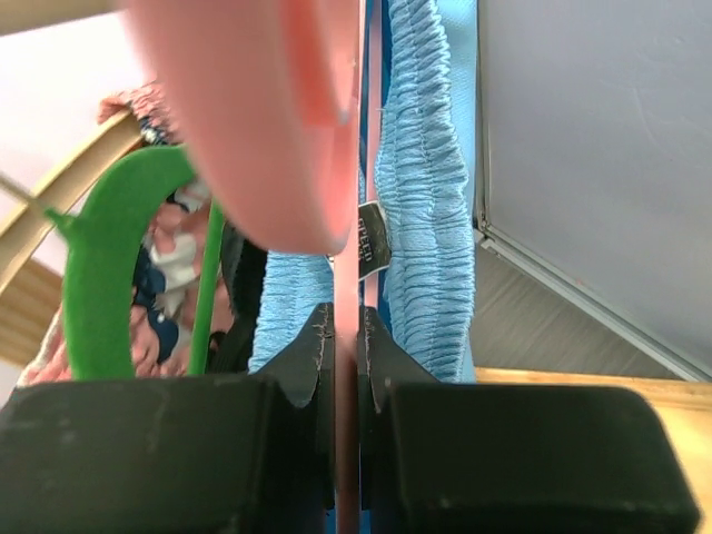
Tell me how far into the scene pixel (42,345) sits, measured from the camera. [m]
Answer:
From the viewpoint of this photo, pixel (42,345) is 0.191 m away.
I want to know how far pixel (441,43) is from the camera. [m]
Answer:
Along the camera's viewing axis, pixel (441,43) is 0.159 m out.
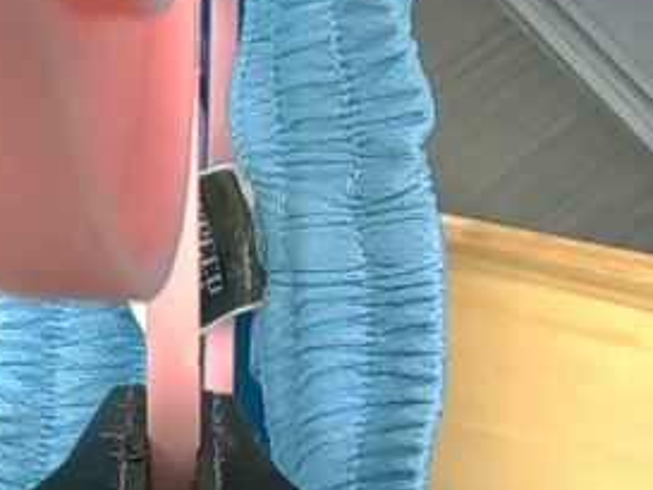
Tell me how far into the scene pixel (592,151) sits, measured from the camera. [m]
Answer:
From the viewpoint of this photo, pixel (592,151) is 0.628 m away.
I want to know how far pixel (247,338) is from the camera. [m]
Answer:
Along the camera's viewing axis, pixel (247,338) is 0.152 m out.
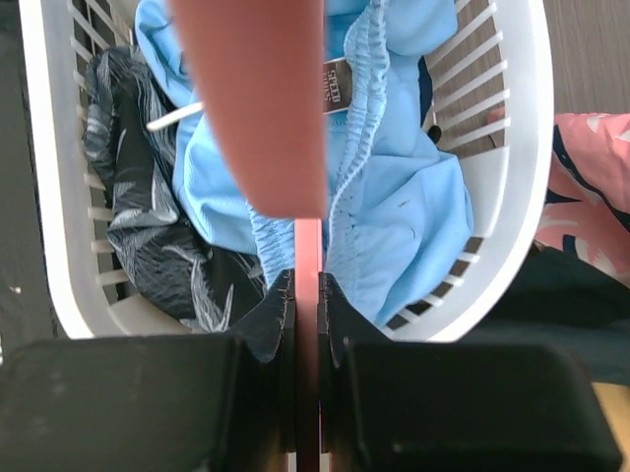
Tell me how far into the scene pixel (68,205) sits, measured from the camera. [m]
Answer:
From the viewpoint of this photo, pixel (68,205) is 0.221 m away.
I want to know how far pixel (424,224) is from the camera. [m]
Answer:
Along the camera's viewing axis, pixel (424,224) is 0.291 m out.
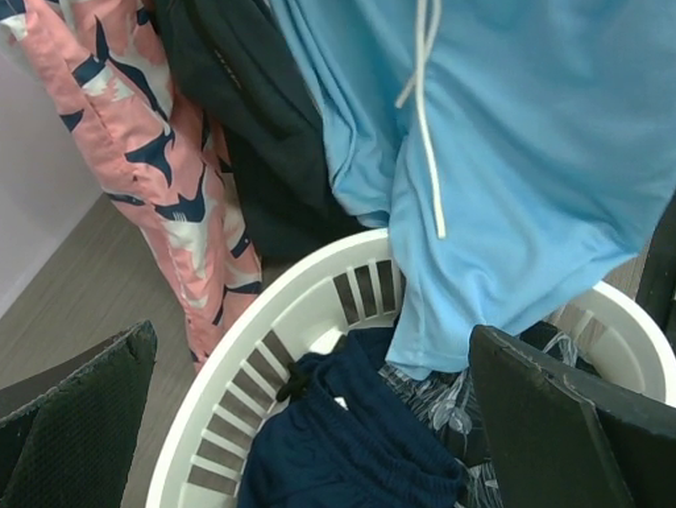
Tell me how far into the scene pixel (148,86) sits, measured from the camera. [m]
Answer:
From the viewpoint of this photo, pixel (148,86) is 0.470 m away.
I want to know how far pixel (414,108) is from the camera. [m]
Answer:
Along the camera's viewing axis, pixel (414,108) is 0.417 m out.
